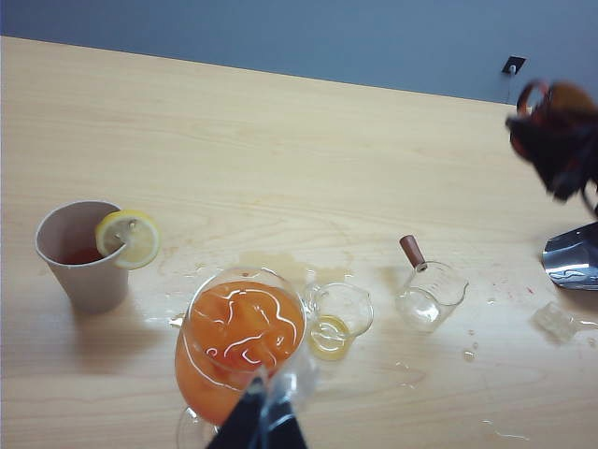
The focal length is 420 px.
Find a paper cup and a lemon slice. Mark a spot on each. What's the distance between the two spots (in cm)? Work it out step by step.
Paper cup: at (94, 284), depth ≈ 37.3 cm
Lemon slice: at (129, 228), depth ≈ 36.8 cm
Gap across the image ≈ 5.9 cm
Depth gap = 37.3 − 36.8 = 0.5 cm
Distance = √(gap across the image² + depth gap²) = √(5.9² + 0.5²) = 5.9 cm
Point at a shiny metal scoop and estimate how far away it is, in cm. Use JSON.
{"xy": [570, 256], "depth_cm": 60.6}
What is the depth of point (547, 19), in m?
1.990
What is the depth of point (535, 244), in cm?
63.1
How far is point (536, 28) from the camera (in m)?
2.020
